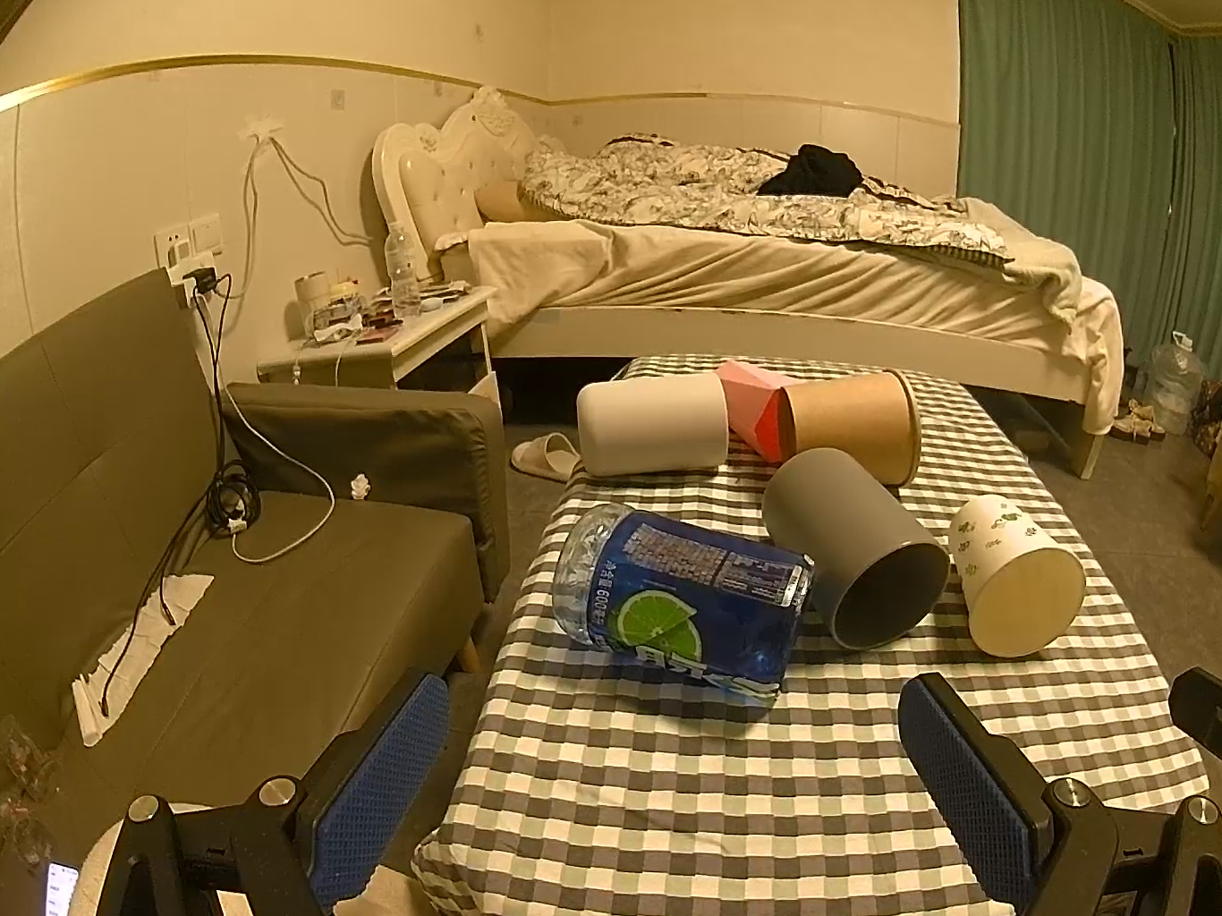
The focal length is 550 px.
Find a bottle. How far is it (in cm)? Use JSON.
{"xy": [645, 587], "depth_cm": 22.8}
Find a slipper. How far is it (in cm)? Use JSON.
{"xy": [550, 458], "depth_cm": 136.8}
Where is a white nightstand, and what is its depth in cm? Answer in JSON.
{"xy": [352, 365], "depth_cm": 86.5}
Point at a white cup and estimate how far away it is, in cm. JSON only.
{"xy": [1022, 583], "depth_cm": 23.4}
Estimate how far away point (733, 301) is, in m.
1.280
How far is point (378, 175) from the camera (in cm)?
105.2
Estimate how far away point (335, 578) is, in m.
0.601
